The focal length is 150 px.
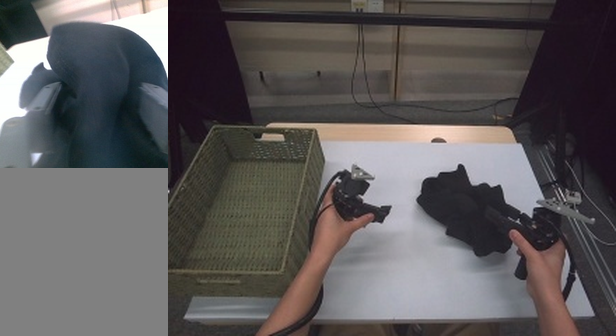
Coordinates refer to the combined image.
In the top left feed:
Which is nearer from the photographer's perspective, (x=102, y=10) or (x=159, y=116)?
(x=159, y=116)

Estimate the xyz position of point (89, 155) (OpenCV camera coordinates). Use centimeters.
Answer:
(0.3, 3.9, 8.2)

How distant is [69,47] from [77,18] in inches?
59.41

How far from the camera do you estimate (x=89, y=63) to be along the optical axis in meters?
0.09

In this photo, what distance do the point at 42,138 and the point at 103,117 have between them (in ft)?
0.11

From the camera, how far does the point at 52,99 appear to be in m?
0.08

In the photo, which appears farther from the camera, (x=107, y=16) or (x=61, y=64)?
(x=107, y=16)

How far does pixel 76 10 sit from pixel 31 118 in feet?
4.97

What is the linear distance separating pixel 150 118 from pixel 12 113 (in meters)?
0.28

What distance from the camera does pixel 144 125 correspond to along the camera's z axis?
86mm

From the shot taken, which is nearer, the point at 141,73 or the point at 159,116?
the point at 159,116

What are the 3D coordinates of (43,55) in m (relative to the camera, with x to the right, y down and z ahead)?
(-0.117, -0.083, 0.444)

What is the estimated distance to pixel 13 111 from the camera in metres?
0.30

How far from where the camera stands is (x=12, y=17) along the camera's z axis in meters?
1.17

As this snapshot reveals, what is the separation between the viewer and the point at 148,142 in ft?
0.26

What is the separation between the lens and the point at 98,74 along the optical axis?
0.292 ft

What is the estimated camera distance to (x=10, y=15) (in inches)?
45.41
